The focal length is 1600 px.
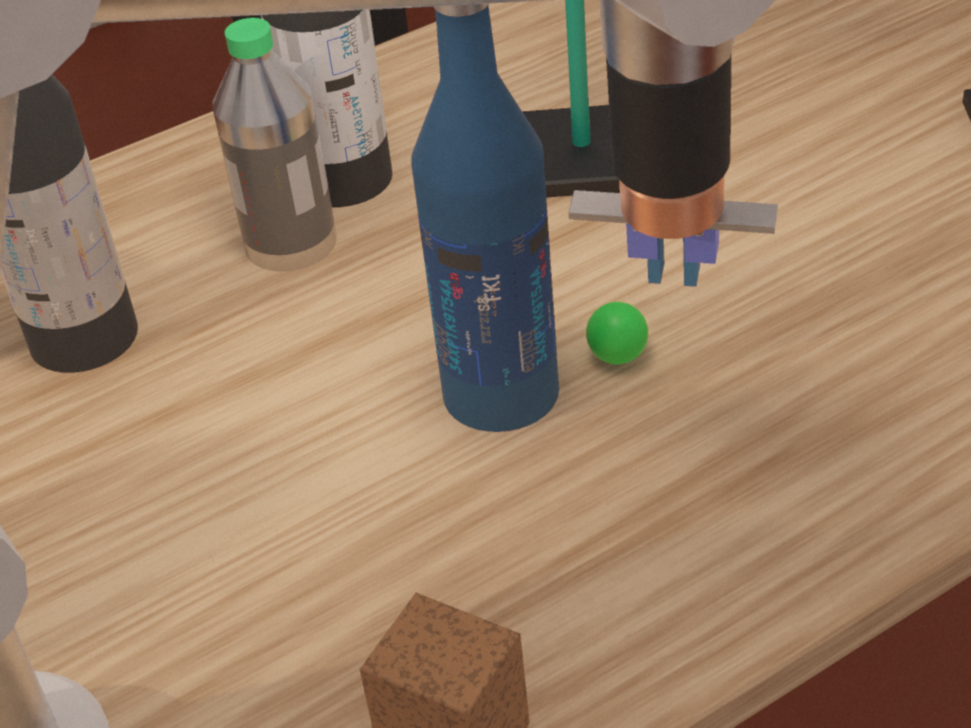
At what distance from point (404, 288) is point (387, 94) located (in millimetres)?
254

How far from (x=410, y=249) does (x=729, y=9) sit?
1.480 feet

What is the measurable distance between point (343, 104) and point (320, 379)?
0.213 m

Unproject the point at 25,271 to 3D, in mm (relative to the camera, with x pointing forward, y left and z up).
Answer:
(1031, 296, 59)

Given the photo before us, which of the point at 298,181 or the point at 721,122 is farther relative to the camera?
the point at 298,181

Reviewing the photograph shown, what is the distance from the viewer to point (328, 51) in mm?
1116

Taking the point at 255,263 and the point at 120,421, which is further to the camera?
the point at 255,263

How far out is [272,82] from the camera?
1.067 meters

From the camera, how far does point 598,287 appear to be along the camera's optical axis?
1.111 meters

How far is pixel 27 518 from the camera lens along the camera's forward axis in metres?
0.991

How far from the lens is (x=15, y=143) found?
0.965 m

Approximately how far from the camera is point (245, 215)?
113.0cm

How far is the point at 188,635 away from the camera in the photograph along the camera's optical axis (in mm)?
912

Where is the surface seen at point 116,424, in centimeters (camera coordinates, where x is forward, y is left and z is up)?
(104.7, 24.1, -3.9)

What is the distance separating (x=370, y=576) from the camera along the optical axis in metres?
0.933

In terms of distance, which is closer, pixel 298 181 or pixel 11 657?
pixel 11 657

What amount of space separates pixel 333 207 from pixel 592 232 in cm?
19.9
